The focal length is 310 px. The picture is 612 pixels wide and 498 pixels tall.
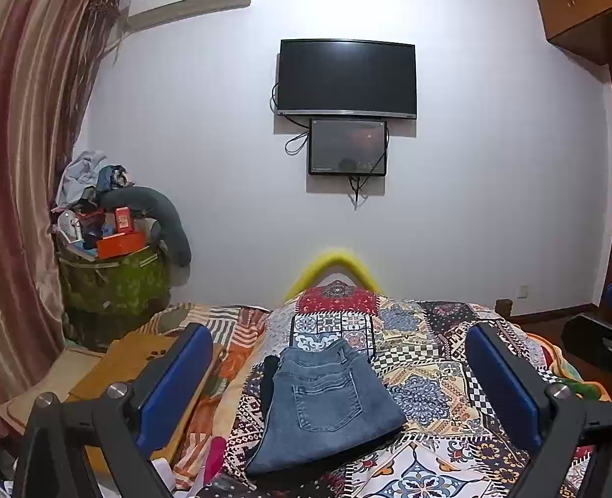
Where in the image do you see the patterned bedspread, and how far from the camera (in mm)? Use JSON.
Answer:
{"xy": [432, 470], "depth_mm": 318}

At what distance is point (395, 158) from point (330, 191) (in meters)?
0.403

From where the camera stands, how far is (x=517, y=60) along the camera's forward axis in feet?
4.373

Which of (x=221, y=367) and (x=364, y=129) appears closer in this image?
(x=221, y=367)

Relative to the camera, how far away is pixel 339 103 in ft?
4.726

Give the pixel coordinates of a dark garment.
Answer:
[267, 378]

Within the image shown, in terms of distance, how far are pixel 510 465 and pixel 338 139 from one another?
1489 mm

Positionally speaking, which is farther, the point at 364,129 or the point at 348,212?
the point at 348,212

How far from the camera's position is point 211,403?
0.662 meters

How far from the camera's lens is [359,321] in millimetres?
821

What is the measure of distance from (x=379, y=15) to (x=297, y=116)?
809 millimetres

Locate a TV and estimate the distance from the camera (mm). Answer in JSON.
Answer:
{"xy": [346, 78], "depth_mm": 1408}

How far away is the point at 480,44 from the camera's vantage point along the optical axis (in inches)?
52.69

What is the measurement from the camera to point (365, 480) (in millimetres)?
322

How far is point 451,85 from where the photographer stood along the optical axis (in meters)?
1.428

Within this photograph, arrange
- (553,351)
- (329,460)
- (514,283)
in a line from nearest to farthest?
(329,460)
(553,351)
(514,283)

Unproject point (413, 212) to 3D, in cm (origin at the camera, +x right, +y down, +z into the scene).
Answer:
(59.6, -20.2, 161.4)

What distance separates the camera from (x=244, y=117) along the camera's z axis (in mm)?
1550

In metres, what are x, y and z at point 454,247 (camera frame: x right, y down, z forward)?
(0.873, -0.006, 1.647)

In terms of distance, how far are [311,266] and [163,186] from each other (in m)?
0.999
